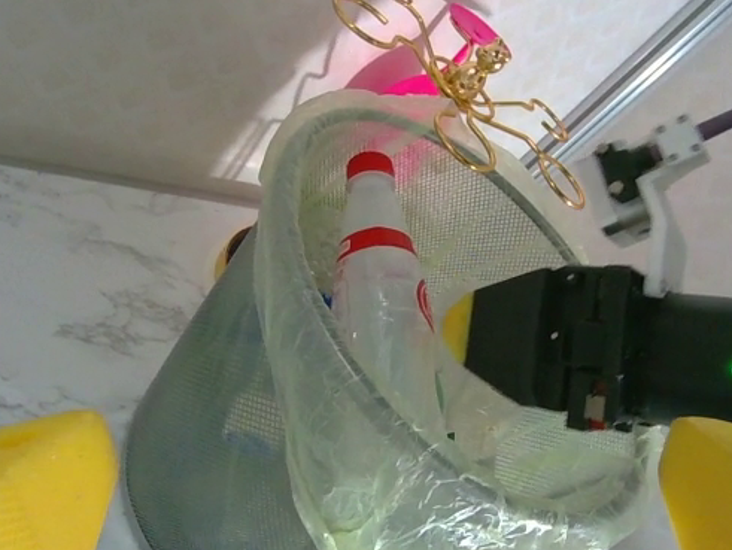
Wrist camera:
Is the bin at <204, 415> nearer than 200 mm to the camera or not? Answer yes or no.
no
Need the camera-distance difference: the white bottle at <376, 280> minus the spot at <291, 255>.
The difference in camera distance, the white bottle at <376, 280> minus the spot at <291, 255>, is 73 mm.
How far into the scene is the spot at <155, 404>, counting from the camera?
The camera sees the spot at <155, 404> at a depth of 392 mm.
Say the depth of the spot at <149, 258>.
Seen from the camera, the spot at <149, 258> lies at a depth of 552 mm.
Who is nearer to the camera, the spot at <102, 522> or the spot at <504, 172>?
Checking the spot at <102, 522> against the spot at <504, 172>, the one with less depth is the spot at <102, 522>.
